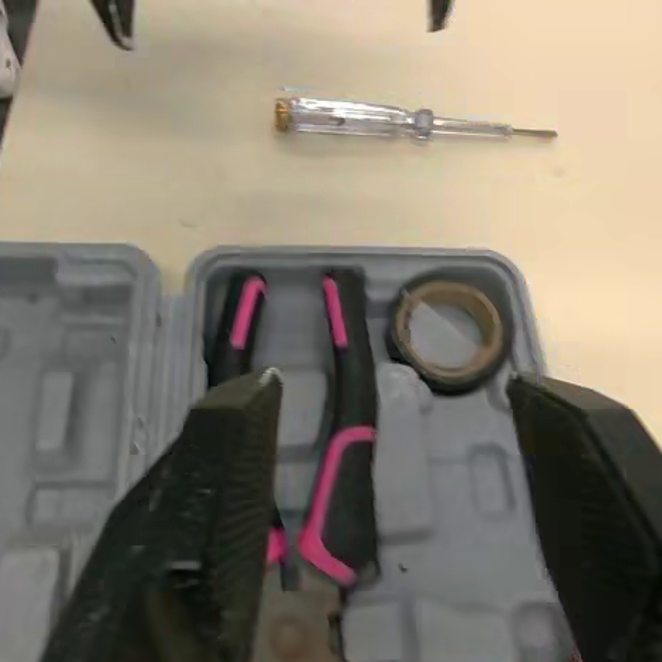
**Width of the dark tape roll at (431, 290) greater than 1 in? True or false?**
True.

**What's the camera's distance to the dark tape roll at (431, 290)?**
20.1 cm.

